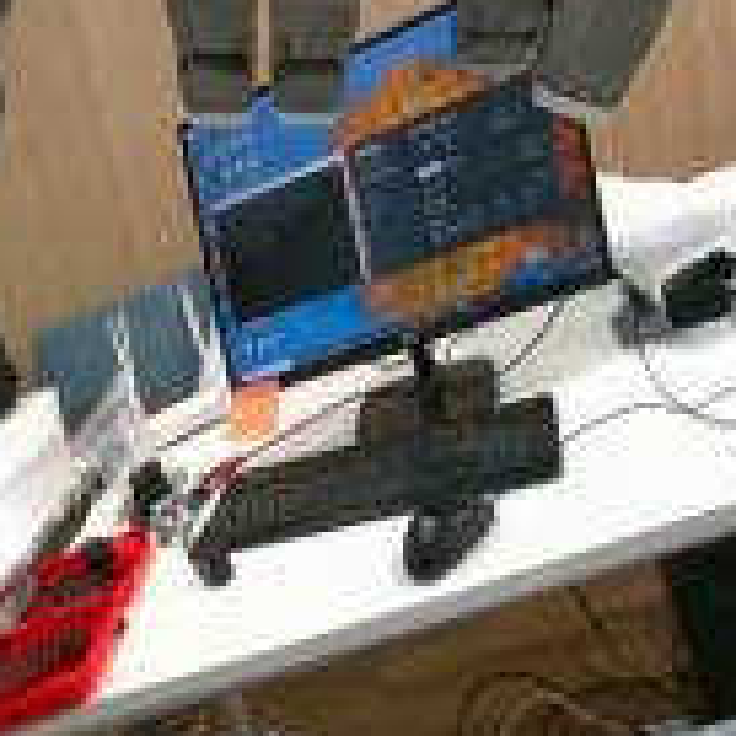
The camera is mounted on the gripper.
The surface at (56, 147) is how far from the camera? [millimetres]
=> 2648 mm
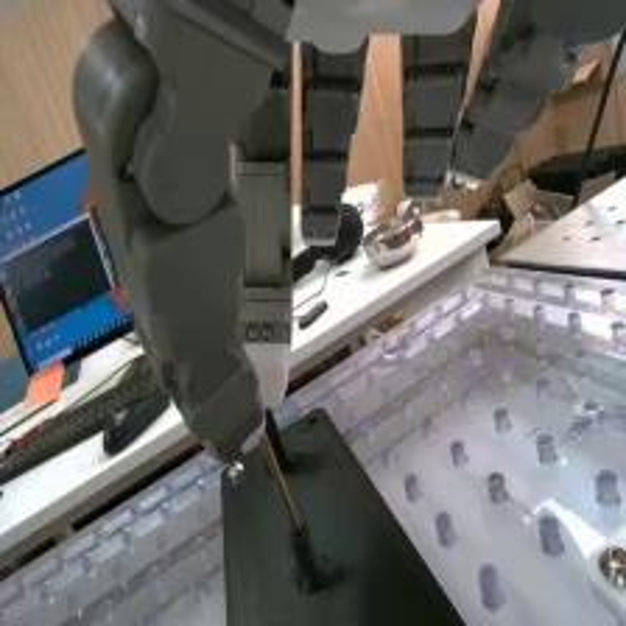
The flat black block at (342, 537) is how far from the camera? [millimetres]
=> 149 mm
